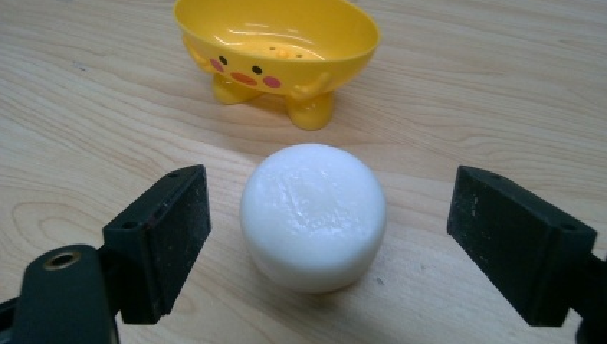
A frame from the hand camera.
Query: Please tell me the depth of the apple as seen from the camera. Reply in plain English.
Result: There isn't an apple in this view.
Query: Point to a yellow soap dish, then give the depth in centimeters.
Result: (278, 46), 21.3 centimeters
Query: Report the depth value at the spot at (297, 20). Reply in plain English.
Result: The spot at (297, 20) sits about 20.9 centimeters away.
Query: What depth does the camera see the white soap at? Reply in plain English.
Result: Its depth is about 12.7 centimeters.
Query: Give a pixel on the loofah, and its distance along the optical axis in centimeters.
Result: This photo doesn't show any loofah.
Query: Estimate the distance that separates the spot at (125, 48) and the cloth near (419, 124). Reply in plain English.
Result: I can't tell, because I don't see any cloth.
